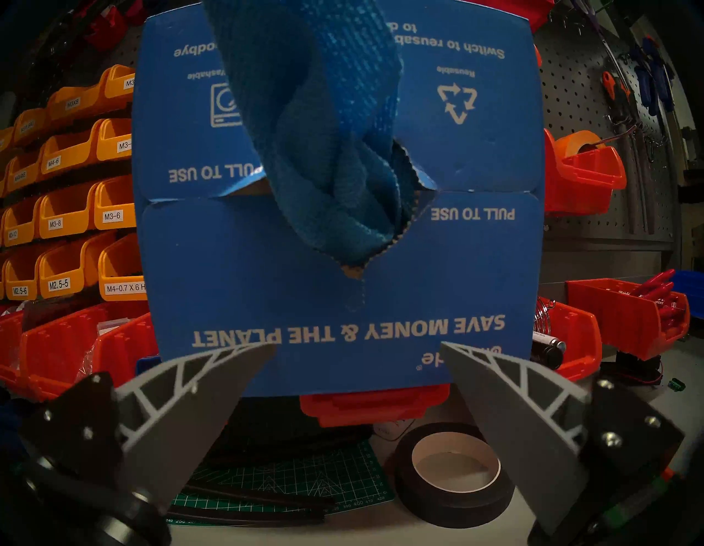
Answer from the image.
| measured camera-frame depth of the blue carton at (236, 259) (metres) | 0.106 |
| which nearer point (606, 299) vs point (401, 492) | point (401, 492) |
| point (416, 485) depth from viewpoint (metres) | 0.196 |
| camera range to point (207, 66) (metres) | 0.091 |
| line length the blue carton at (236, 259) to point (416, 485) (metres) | 0.224 |
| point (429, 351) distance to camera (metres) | 0.122 |
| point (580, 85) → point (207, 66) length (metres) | 0.593 |
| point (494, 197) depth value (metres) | 0.112 |
